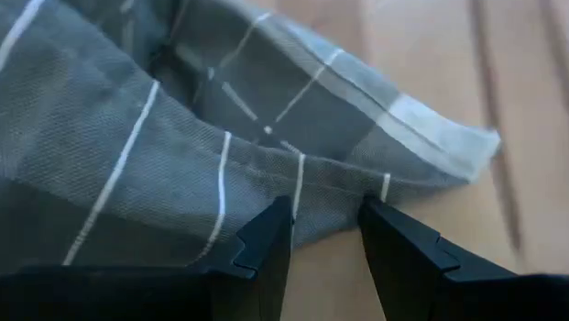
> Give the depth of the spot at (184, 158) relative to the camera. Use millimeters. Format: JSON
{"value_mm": 109}
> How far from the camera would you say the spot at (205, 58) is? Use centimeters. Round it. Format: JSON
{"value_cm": 13}
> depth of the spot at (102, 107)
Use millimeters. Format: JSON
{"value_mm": 102}
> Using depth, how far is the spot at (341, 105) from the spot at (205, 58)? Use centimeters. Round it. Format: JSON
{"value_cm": 6}
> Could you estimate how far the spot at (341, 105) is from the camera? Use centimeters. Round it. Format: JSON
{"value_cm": 12}
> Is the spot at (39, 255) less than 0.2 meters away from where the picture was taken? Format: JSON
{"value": true}
